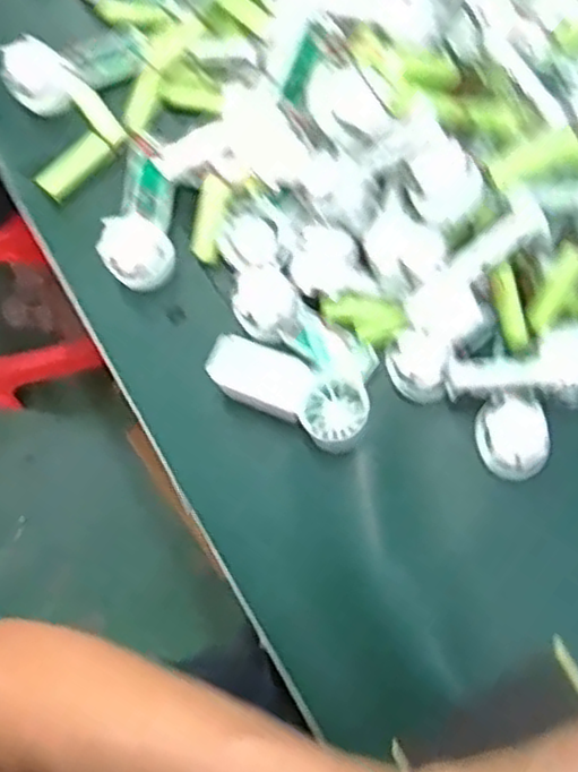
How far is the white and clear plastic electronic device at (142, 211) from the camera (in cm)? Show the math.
Endpoints: (152, 159), (121, 284)
True size ≈ 8.1 cm
Size in the image = √((152 - 121)² + (284 - 159)²) = 129 px
Focal length ≈ 790 px
Depth = focal length × true size / size in the image = 790 × 8.1 / 129 = 49.6 cm
